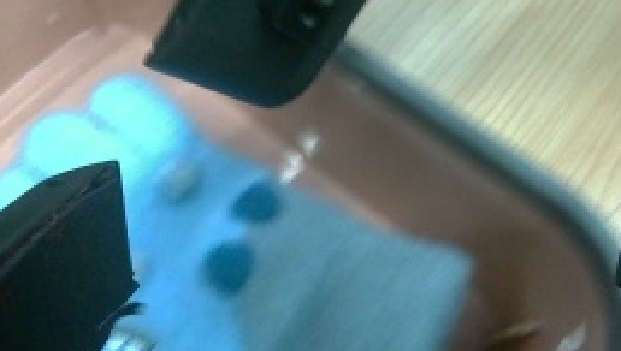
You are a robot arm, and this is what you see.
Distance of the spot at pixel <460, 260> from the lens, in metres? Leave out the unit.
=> 0.138
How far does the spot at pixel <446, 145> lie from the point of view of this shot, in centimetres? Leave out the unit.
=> 13.8
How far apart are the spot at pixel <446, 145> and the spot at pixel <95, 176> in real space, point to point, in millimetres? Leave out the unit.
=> 91
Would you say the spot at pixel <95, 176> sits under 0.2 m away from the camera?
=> yes
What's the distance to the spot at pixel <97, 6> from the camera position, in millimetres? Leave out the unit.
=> 253
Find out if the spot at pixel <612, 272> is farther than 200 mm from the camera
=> no
